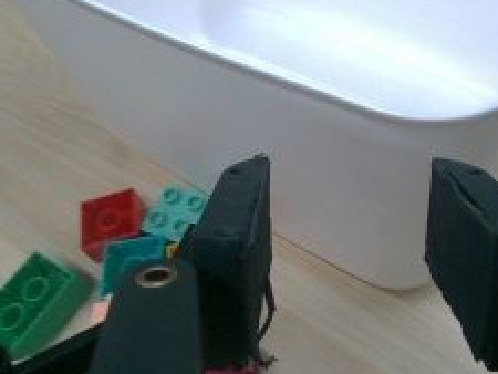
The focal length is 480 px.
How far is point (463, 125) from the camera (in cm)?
12.5
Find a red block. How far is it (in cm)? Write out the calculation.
Position in the image: (111, 213)
Opposite edges: (83, 234), (144, 216)
Apparent size = sqrt((144 - 83)^2 + (234 - 216)^2) = 64 px
True size: about 3.4 cm
Depth = focal length * true size / apparent size = 480 * 3.4 / 64 = 25.5 cm
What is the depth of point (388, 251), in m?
0.199
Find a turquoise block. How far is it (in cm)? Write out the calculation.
Position in the image: (178, 209)
Opposite edges: (161, 234), (189, 192)
Apparent size = sqrt((189 - 161)^2 + (234 - 192)^2) = 50 px
True size: about 2.8 cm
Depth = focal length * true size / apparent size = 480 * 2.8 / 50 = 26.9 cm
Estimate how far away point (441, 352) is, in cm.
23.1
